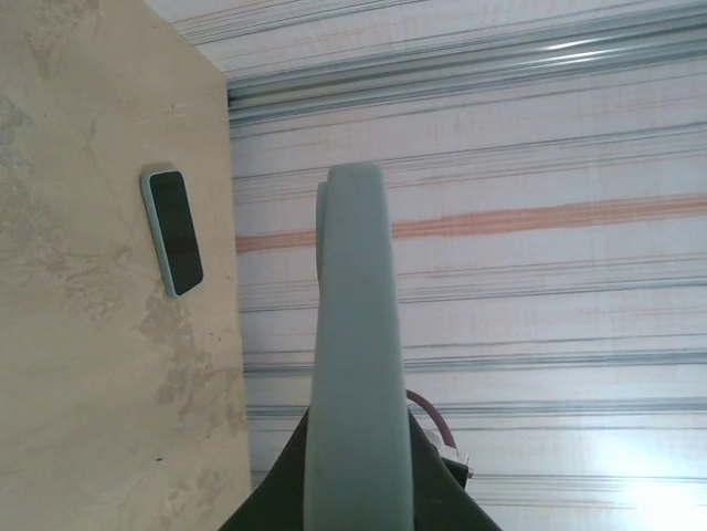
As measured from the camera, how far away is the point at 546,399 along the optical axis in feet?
2.21

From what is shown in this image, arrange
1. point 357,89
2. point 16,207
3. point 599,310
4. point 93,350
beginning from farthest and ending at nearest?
point 357,89, point 599,310, point 93,350, point 16,207

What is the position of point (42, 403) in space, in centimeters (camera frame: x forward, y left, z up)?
(34.1, 24.6, -11.2)

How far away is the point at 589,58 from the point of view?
0.65 meters

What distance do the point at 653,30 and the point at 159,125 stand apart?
2.290 feet

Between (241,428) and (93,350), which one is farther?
(241,428)

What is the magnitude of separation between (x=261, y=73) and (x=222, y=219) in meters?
0.25

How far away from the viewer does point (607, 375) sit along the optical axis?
65.8 cm

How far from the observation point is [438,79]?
69.5 cm

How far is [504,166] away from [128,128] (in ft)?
1.76

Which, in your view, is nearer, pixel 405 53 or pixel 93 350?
pixel 93 350

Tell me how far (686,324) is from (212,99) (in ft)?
2.60

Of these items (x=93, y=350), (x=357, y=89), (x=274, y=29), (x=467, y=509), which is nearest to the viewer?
(x=467, y=509)

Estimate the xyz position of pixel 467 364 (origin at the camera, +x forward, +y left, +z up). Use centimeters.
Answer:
(69.8, -19.3, -16.5)

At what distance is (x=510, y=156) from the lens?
0.69 metres

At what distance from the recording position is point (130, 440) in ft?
1.43

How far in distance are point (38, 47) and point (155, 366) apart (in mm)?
326

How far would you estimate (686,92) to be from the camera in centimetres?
63.6

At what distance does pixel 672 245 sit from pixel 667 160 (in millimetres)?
127

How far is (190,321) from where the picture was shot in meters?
0.56

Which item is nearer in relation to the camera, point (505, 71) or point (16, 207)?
point (16, 207)

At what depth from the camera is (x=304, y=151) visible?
0.75 m

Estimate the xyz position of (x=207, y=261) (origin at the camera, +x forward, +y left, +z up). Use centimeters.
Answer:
(60.5, 20.0, 0.2)
